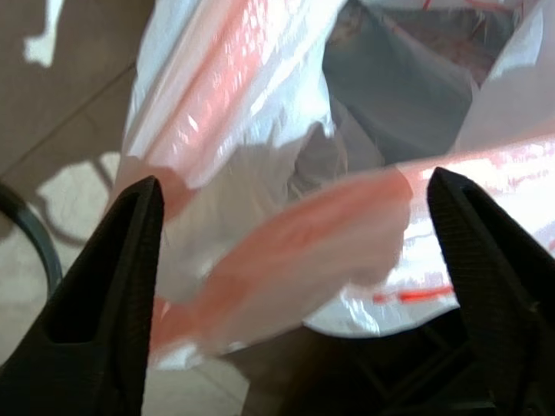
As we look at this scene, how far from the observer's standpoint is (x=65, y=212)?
0.434 m

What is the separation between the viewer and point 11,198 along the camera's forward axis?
404 millimetres

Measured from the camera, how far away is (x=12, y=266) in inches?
17.12

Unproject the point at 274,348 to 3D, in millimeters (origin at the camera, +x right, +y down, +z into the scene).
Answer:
(-4, 169, 602)

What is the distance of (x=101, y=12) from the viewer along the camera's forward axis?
1.245 feet

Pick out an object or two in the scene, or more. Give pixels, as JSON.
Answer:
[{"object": "pink band", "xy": [298, 236]}]

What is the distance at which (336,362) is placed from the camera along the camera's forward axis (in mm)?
636

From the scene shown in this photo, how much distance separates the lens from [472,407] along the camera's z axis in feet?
1.318

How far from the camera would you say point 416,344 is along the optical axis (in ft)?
1.589

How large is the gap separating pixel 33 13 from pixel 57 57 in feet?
0.112

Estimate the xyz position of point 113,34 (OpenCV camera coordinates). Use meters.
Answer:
(-0.129, -0.137, 0.388)

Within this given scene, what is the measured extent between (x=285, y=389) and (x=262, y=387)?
3.4cm

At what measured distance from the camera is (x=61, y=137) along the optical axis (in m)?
0.406

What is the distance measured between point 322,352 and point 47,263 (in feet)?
1.153

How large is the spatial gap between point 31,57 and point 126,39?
0.073 meters
